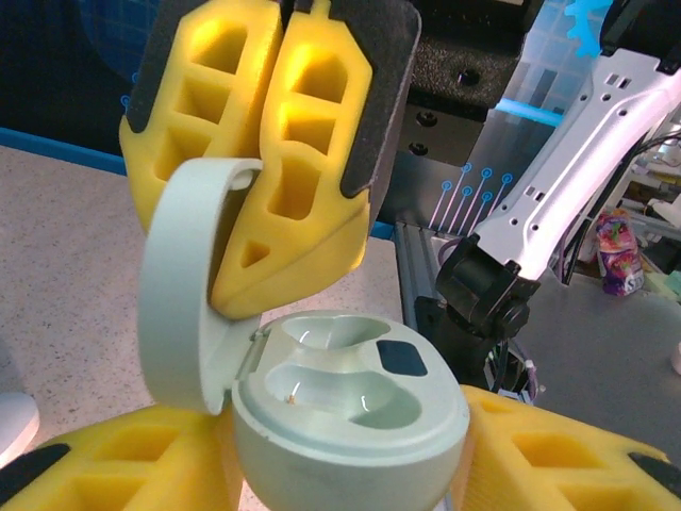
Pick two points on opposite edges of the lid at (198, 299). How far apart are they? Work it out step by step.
Physical size: about 3.8 cm
Opposite edges: (197, 410), (201, 158)
Apparent size = sqrt((201 - 197)^2 + (410 - 158)^2) = 252 px
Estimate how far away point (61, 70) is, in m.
0.631
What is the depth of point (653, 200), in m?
1.116
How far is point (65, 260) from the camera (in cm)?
45.6
